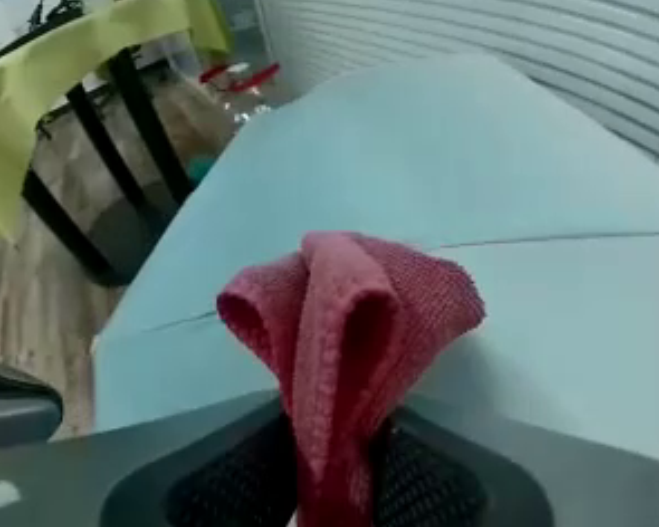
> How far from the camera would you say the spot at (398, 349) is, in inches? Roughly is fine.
3 inches
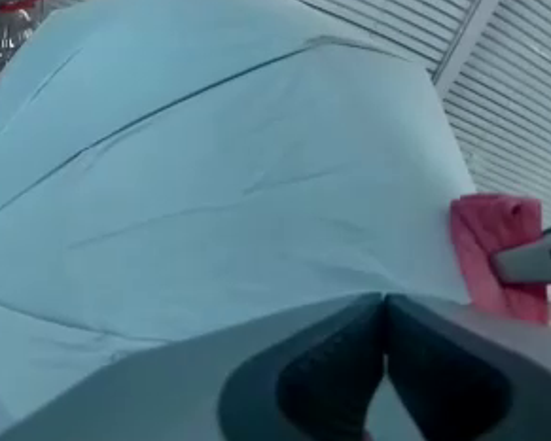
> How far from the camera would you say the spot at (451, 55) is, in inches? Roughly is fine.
16 inches
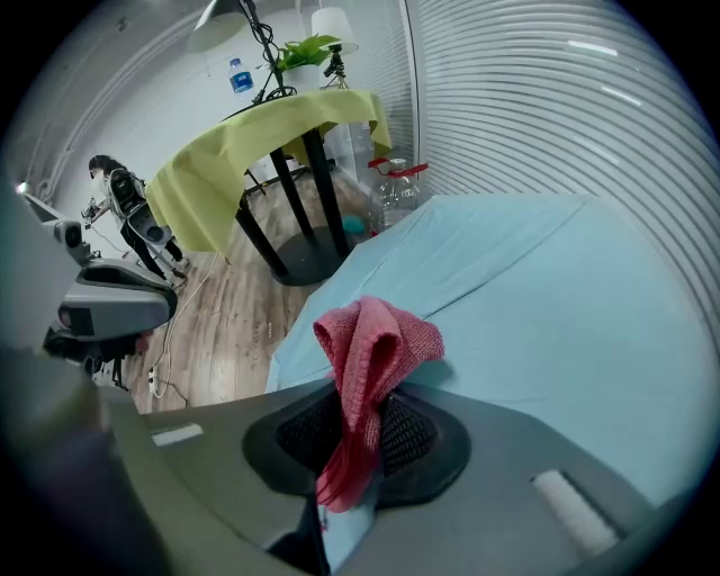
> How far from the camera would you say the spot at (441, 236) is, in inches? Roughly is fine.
7 inches
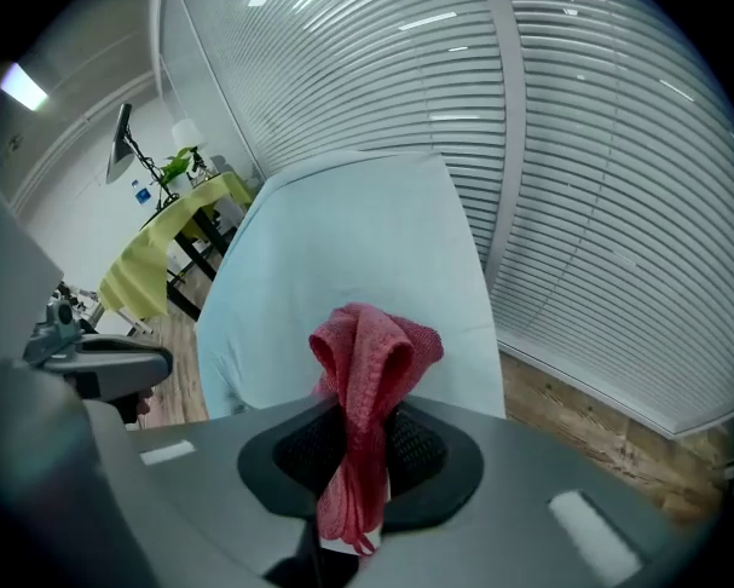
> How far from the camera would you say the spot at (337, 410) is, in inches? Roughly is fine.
3 inches
